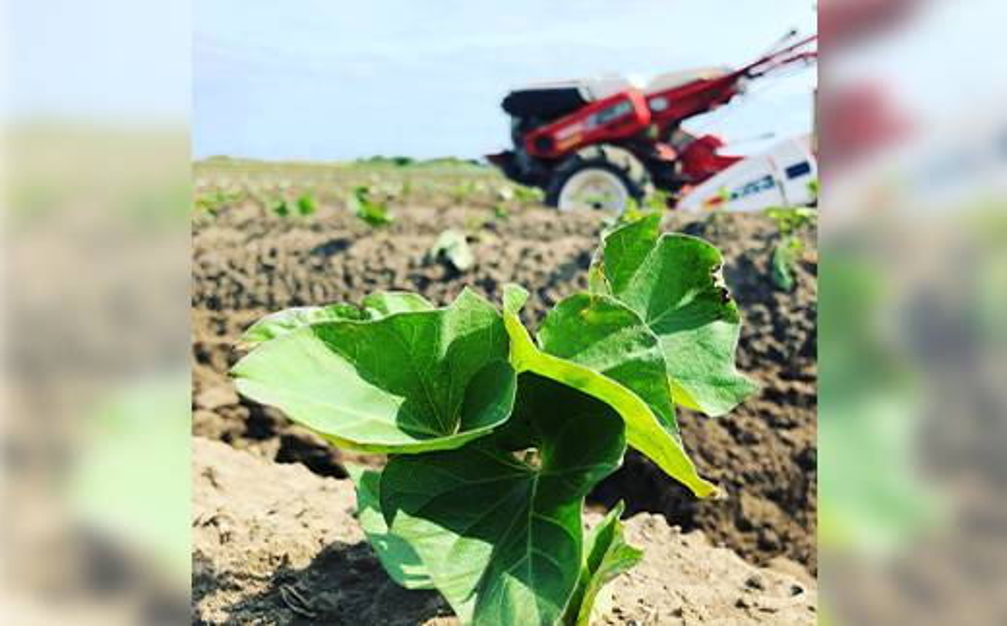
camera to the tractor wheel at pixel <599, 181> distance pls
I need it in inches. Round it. ~148 in
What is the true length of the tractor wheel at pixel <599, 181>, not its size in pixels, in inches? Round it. ~17 in
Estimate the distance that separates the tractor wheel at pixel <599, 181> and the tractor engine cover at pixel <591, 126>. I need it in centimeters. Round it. ~31 cm
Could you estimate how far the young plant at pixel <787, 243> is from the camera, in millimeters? ~2079 mm
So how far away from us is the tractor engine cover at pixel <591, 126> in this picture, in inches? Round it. ~154 in
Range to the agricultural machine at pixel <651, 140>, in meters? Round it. ~3.93 m
